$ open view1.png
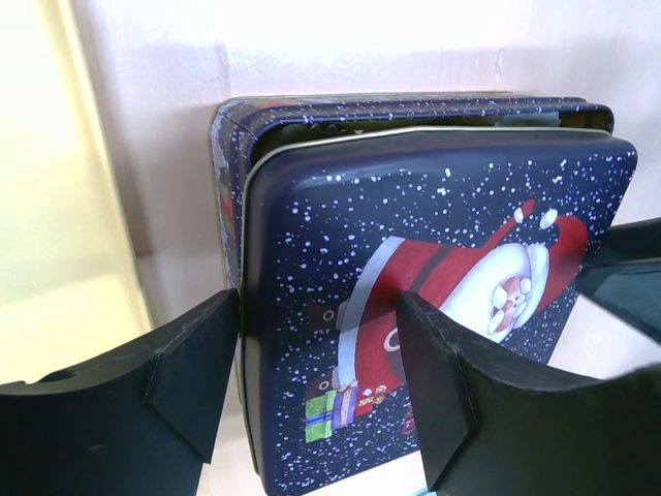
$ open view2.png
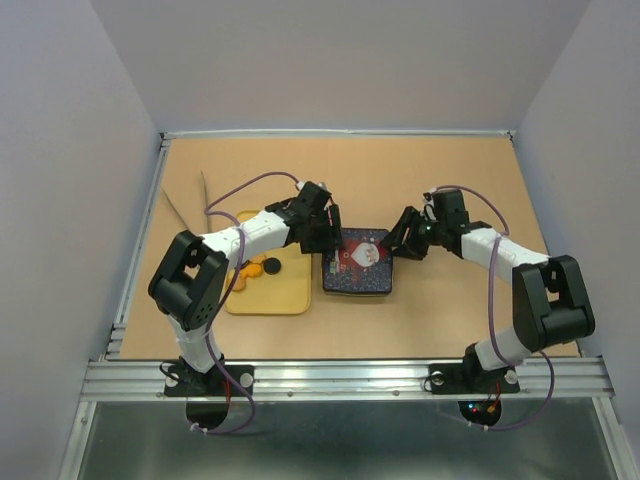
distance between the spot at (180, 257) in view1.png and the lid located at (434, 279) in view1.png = 107 mm.
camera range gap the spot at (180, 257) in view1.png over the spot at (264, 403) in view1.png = 27 mm.
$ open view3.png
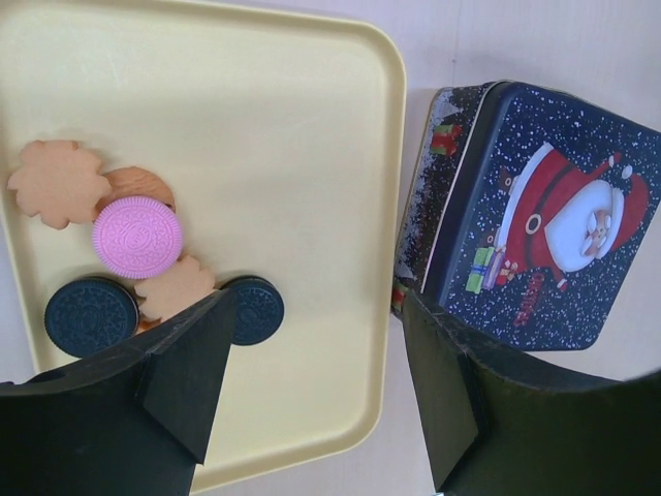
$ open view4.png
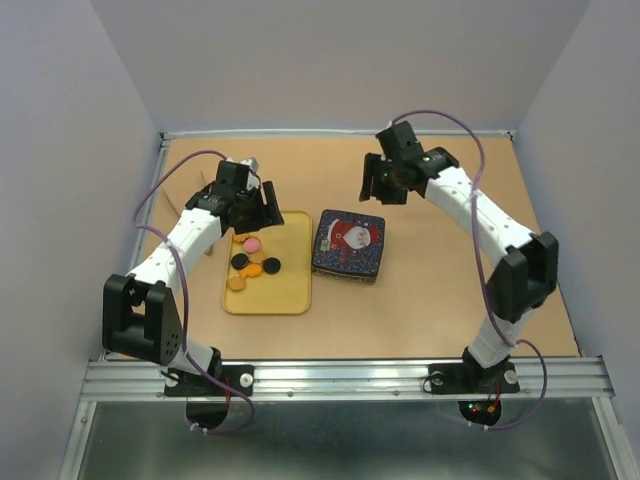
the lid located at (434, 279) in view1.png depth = 152 mm.
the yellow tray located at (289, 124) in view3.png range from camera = 246 mm.
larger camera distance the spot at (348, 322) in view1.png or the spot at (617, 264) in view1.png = The spot at (617, 264) in view1.png.
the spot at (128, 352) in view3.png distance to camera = 89 mm.
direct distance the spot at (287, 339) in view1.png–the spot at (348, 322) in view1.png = 23 mm.
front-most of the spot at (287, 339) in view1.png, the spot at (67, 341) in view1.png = The spot at (287, 339) in view1.png.
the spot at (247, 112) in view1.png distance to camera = 135 mm.
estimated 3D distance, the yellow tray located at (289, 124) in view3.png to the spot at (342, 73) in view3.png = 45 mm.
